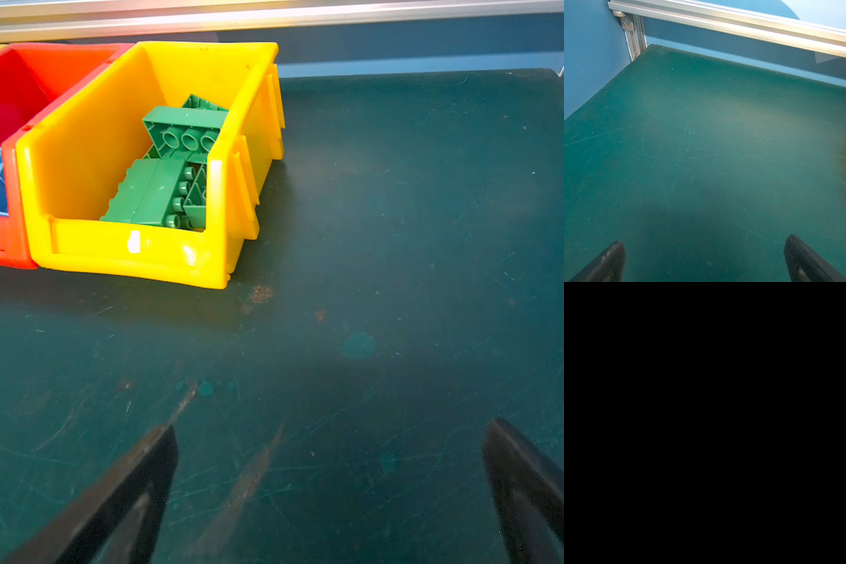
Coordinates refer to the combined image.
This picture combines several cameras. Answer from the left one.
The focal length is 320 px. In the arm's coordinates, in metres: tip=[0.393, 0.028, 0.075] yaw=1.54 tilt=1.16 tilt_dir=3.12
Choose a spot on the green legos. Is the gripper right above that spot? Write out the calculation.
Green legos: at (167, 171)
Going straight down, the gripper lands at: (319, 480)
Gap right in the image ~ -0.105 m
Gap up in the image ~ 0.173 m
Image right, in the arm's axes = (cos(yaw), sin(yaw)) = (cos(1.54), sin(1.54)) = (0.031, 1.000)
Image up, in the arm's axes = (-sin(yaw), cos(yaw)) = (-1.000, 0.031)
Move = gap right * image right + gap up * image up = -0.105 * (0.031, 1.000) + 0.173 * (-1.000, 0.031) = (-0.176, -0.100) m
Goal = tip + move = (0.393, 0.028) + (-0.176, -0.100) = (0.217, -0.072) m
Distance to move = sqrt((-0.176)**2 + (-0.100)**2) = 0.202 m
Lined up (within 0.02 m)? 0.202 >= 0.02, so no
